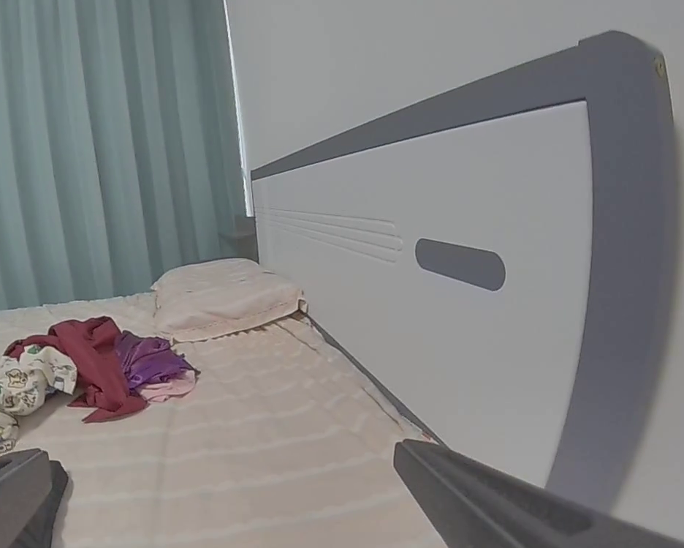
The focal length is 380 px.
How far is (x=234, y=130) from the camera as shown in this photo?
1.778m

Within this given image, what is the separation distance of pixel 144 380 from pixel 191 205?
1317 mm

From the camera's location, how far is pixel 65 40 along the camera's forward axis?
4.281 ft

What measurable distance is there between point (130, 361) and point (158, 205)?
123.6 cm

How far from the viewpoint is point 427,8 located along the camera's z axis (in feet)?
1.337

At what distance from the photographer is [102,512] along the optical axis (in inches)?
14.13

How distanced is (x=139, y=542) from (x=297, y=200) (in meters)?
0.832

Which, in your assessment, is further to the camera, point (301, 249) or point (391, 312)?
point (301, 249)

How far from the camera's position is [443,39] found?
39.9 cm

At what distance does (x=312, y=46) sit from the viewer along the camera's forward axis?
0.753m

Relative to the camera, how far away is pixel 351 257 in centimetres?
72.5

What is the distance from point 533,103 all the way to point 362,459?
46.1cm

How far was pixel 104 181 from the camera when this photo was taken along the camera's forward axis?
152.8cm

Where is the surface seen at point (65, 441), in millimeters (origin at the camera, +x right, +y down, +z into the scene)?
(-429, 286, 474)

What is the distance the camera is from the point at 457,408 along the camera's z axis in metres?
0.473

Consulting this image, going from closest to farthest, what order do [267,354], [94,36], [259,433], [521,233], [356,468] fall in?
[521,233] < [356,468] < [259,433] < [267,354] < [94,36]

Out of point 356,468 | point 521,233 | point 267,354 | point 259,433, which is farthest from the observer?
point 267,354

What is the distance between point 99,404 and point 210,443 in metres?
0.245

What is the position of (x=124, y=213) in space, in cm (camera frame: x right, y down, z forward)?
(-102.9, -29.8, 160.1)

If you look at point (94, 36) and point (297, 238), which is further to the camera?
point (94, 36)

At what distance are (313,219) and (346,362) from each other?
32.9cm

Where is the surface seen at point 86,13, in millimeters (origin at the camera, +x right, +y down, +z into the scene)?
(-1153, -1316, 1326)

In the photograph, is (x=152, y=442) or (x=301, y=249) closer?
(x=152, y=442)
